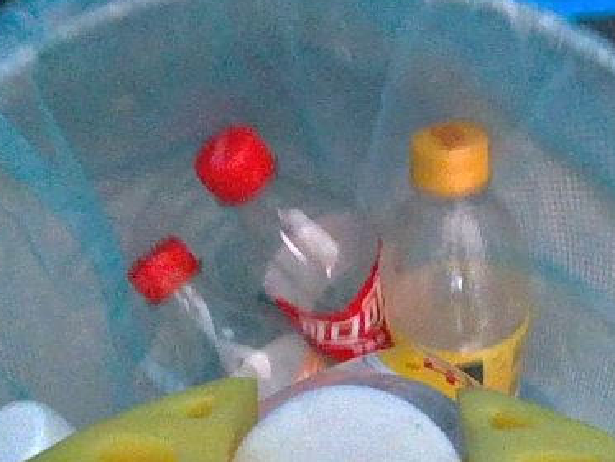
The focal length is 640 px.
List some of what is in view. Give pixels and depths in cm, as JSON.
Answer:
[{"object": "orange-capped bottle", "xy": [454, 270], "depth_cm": 24.7}, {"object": "red-capped bottle", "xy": [296, 270], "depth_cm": 30.1}]

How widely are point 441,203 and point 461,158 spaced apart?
0.021m

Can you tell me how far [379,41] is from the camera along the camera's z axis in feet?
0.729

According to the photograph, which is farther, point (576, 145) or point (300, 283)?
point (300, 283)

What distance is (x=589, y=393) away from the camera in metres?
0.259

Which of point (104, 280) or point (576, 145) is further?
point (104, 280)

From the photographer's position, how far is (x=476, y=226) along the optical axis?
242 mm

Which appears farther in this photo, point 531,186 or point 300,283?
point 300,283

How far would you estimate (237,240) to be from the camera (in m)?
0.322

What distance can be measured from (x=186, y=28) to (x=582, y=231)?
0.157 metres

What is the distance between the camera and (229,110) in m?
0.254

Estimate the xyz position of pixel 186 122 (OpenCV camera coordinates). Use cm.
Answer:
(-4.7, -4.3, 25.2)

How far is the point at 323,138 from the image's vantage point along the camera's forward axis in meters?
0.271

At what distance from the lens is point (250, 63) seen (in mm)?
235

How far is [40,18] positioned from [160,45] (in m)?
0.038

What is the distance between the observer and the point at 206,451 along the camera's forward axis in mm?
71

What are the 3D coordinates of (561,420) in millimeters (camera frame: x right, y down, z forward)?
(30, 22, 75)
